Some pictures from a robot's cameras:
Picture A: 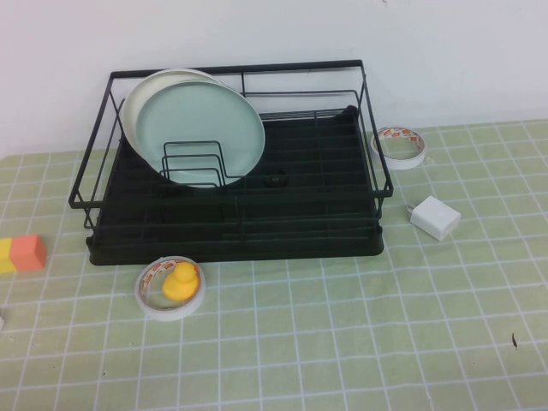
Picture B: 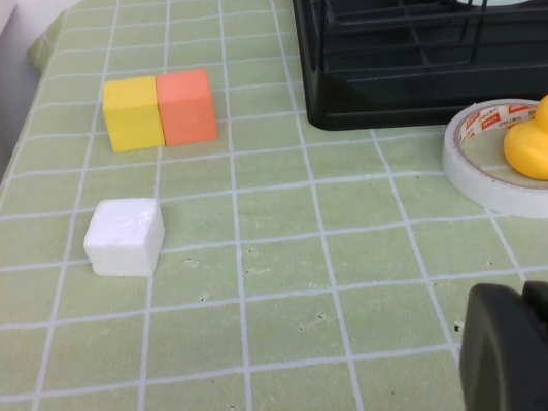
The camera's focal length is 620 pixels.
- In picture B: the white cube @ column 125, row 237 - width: 45 mm.
